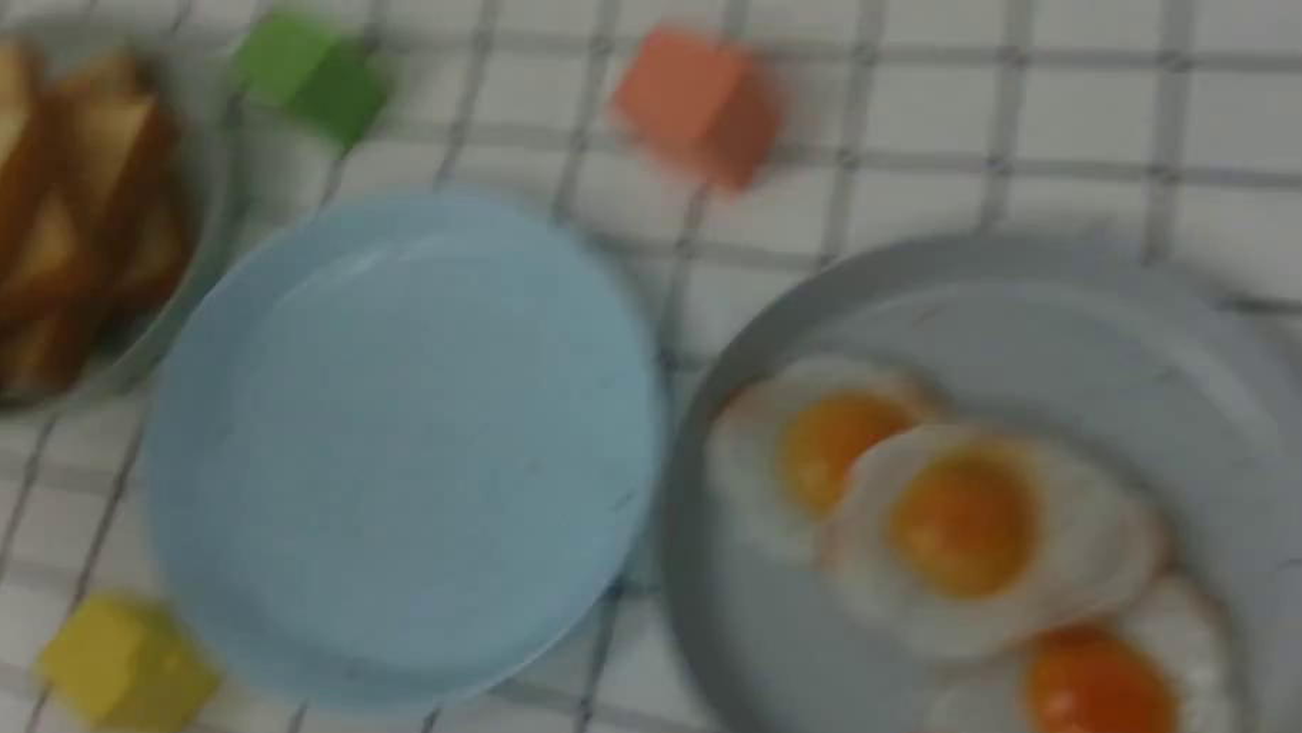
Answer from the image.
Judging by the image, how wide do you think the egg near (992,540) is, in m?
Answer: roughly 0.079 metres
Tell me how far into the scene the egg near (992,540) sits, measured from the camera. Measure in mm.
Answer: roughly 342 millimetres
